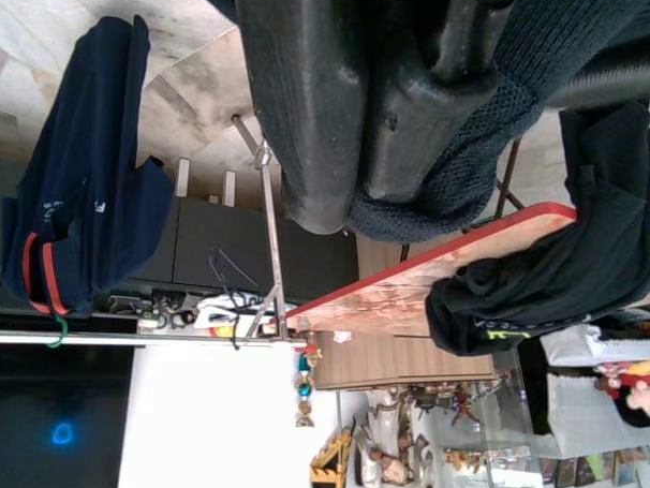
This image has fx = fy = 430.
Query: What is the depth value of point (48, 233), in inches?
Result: 33 in
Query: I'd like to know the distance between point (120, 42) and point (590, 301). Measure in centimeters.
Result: 108 cm
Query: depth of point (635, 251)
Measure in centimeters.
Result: 64 cm
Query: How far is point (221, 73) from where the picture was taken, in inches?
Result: 48 in
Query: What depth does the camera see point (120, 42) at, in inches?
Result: 39 in
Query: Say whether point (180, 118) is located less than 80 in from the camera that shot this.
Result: yes
